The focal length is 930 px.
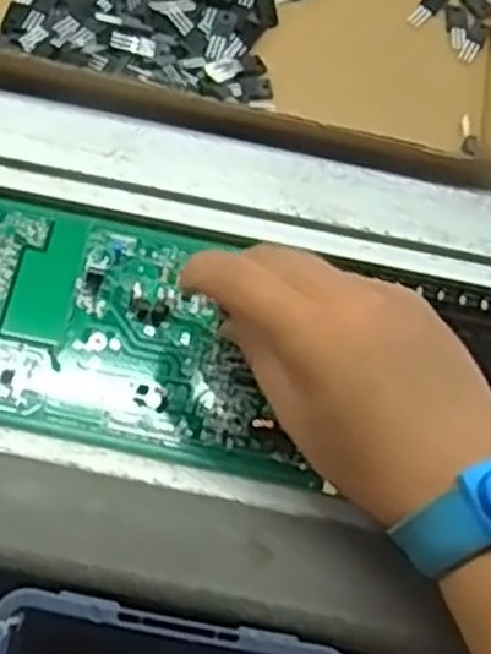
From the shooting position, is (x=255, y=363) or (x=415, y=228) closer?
(x=255, y=363)

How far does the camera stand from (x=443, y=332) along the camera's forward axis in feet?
1.056

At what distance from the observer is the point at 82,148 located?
1.283ft

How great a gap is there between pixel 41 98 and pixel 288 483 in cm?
19.5

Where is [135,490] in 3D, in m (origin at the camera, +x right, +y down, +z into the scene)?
(-0.040, 0.058, 0.339)

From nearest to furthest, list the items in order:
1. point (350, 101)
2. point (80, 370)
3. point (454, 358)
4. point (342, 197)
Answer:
1. point (454, 358)
2. point (80, 370)
3. point (342, 197)
4. point (350, 101)

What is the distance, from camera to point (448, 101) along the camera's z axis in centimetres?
45.1

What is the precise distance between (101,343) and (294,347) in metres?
0.100

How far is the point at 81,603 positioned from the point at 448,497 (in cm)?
12.2

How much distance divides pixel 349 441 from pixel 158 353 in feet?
0.314

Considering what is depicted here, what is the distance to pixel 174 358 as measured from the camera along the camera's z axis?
37.3 cm

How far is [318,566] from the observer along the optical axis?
0.340 meters

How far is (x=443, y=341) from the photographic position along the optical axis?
32.0 cm

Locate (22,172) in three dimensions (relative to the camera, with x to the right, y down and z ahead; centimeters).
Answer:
(-9.5, -6.5, 38.5)

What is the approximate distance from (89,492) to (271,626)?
0.075 metres

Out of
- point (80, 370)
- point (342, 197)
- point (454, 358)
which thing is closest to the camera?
point (454, 358)

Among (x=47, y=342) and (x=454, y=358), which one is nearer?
(x=454, y=358)

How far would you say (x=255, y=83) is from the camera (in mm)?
431

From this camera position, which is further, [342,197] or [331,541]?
[342,197]

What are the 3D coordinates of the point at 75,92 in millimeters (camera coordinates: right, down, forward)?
(-75, -104, 399)

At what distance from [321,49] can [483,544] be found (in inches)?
9.99

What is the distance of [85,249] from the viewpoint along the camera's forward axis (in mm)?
384

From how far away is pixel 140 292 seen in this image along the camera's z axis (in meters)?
0.380
